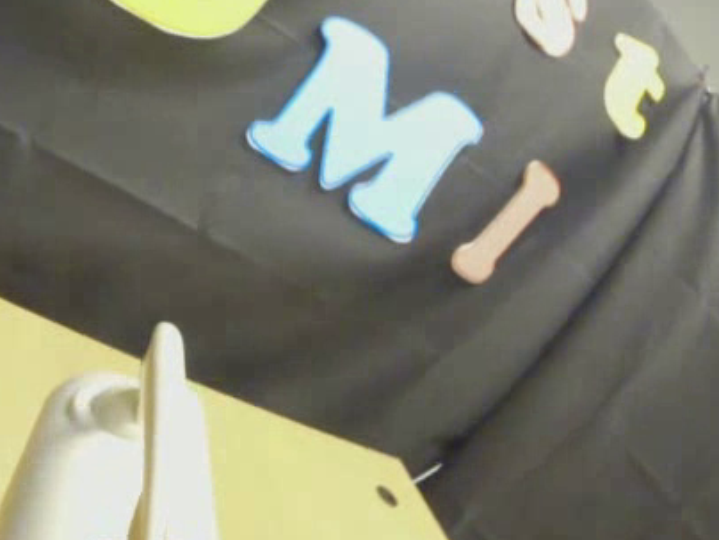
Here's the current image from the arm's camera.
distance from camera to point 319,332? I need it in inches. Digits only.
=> 47.3
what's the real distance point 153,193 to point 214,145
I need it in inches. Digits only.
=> 5.8
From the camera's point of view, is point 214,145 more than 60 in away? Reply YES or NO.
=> NO
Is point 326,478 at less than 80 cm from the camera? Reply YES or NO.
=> NO
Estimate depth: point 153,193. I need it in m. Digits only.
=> 0.938
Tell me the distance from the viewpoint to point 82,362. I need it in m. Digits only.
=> 0.787
